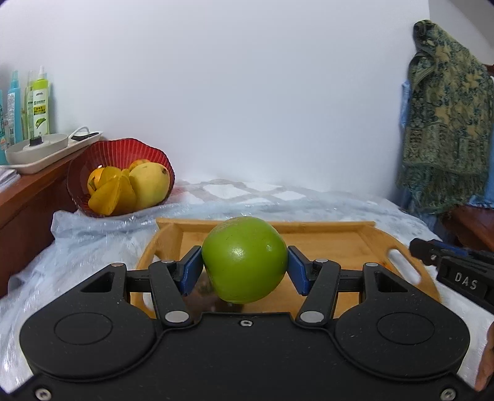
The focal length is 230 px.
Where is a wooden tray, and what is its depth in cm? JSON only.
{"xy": [333, 243], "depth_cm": 34.8}
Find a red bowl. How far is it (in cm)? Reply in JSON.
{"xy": [123, 150], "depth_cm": 45.7}
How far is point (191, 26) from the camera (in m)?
0.464
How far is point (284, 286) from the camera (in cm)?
25.9
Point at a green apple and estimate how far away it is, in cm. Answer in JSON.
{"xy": [244, 259], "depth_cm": 11.9}
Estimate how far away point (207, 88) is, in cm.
54.2
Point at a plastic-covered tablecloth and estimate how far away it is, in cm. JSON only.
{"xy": [86, 246], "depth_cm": 27.9}
